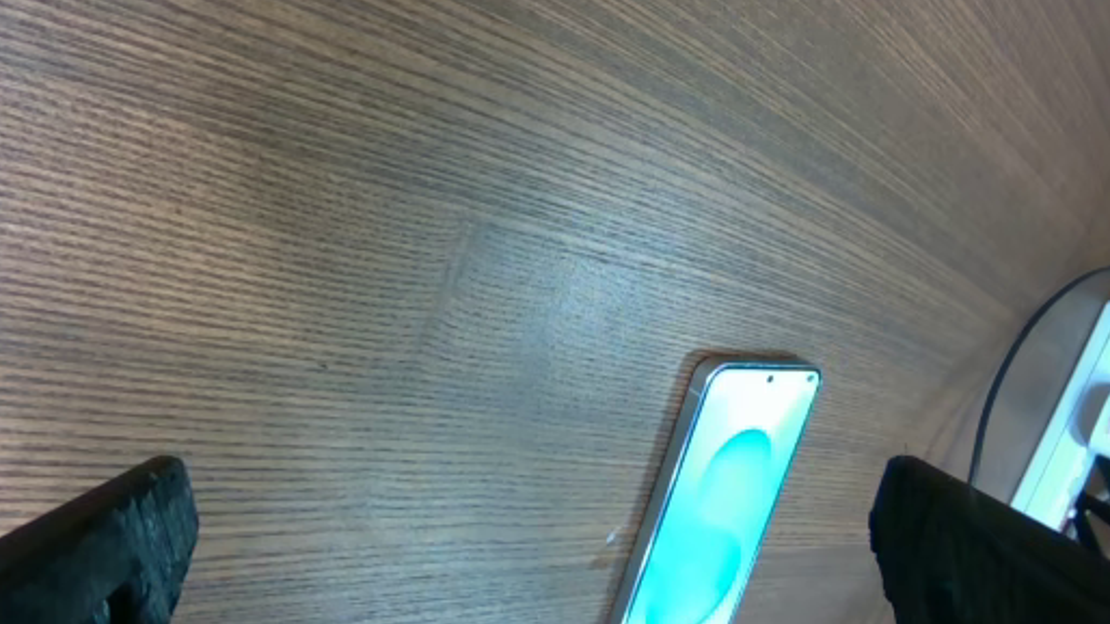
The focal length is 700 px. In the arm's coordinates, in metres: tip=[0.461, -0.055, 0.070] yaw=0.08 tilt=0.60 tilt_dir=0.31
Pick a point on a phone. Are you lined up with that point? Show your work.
Phone: pixel (746, 409)
Going straight down, the gripper lands at: (336, 295)
Error right in the picture: about 0.141 m
Error up in the picture: about -0.075 m
Picture right, in the arm's axes = (cos(yaw), sin(yaw)) = (cos(0.08), sin(0.08)) = (0.997, 0.080)
Picture up, in the arm's axes = (-sin(yaw), cos(yaw)) = (-0.080, 0.997)
Move = error right * picture right + error up * picture up = 0.141 * (0.997, 0.080) + (-0.075) * (-0.080, 0.997) = (0.147, -0.063) m
New position = tip + move = (0.461, -0.055) + (0.147, -0.063) = (0.608, -0.118) m
Distance to move = sqrt(0.147^2 + (-0.063)^2) = 0.160 m
Lined up (within 0.02 m)? 0.160 >= 0.02, so no
